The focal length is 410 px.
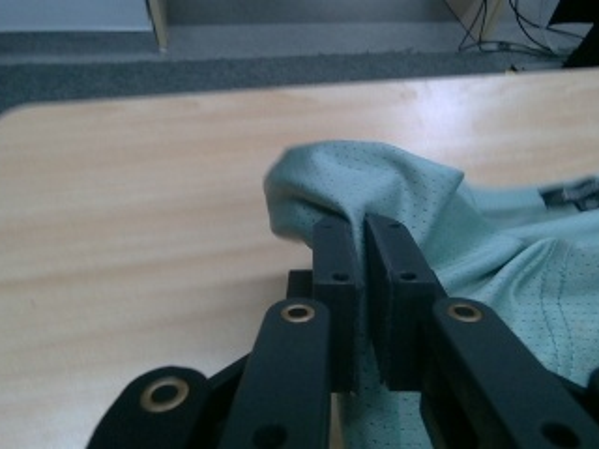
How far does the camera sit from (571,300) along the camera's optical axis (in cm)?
20.2

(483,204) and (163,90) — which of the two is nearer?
(483,204)

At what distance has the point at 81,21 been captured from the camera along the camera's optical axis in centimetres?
116.4

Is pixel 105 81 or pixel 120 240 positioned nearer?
pixel 120 240

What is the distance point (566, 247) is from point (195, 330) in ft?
0.66

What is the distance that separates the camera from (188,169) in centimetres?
25.2

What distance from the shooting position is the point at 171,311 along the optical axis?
0.655ft

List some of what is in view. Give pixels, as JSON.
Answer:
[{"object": "mesh fabric", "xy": [356, 188]}]

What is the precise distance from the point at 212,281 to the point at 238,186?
0.07m

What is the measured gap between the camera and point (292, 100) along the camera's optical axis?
0.30 meters

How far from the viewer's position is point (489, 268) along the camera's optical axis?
20.5cm

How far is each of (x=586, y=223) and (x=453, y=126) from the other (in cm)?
11.1

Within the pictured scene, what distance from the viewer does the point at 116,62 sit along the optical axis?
1.23 m

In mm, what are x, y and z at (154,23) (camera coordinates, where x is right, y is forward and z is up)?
(-431, 1211, 600)

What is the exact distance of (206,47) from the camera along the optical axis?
1309 millimetres

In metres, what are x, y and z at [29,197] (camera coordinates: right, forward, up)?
(-0.152, 0.231, 0.015)

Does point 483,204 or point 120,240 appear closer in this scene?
point 120,240

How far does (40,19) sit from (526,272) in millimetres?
1386
